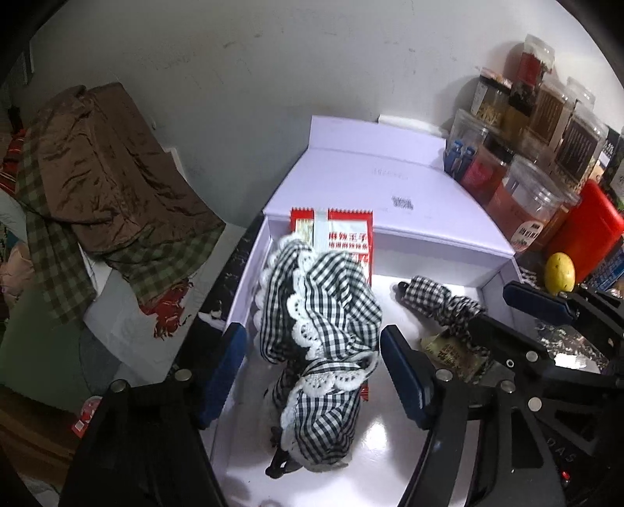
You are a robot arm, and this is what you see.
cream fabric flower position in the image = not in view
the open white cardboard box located at (x=249, y=273) depth = 15.1 centimeters
sensor-to-spot at (x=341, y=442) distance = 8.8 centimeters
